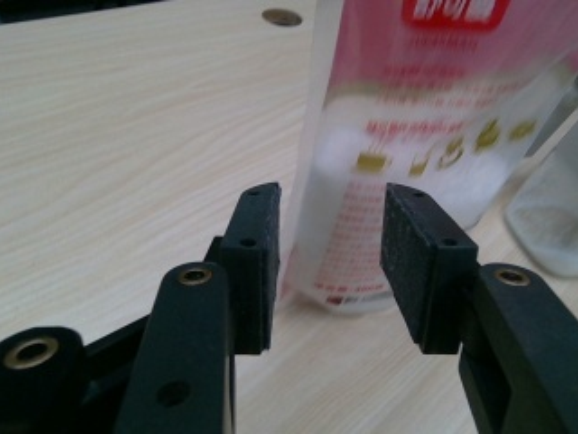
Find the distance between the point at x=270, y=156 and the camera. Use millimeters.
309
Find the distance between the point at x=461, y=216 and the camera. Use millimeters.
178
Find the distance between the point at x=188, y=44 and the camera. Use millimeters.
401
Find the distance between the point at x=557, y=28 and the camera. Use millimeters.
115
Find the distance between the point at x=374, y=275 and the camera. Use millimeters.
192
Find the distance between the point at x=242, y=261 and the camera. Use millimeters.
79
